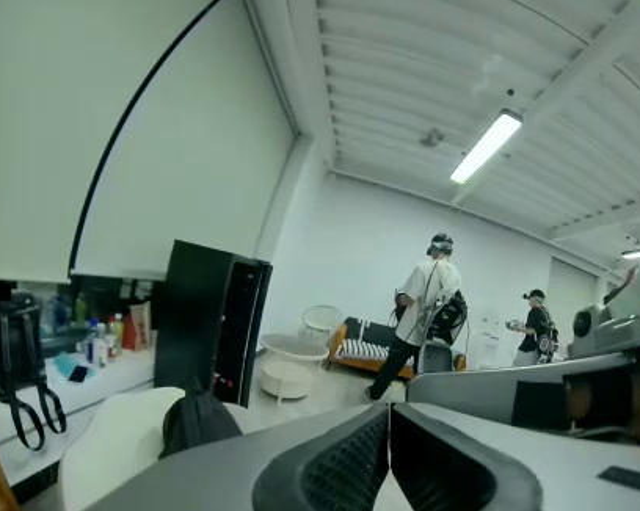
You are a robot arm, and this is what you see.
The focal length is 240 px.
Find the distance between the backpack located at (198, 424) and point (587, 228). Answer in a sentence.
The direct distance between the backpack located at (198, 424) and point (587, 228) works out to 4.43 m.
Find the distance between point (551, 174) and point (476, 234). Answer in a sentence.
The direct distance between point (551, 174) and point (476, 234) works out to 1.49 m.
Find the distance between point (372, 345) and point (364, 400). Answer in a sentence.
The direct distance between point (372, 345) and point (364, 400) works out to 1.01 m.
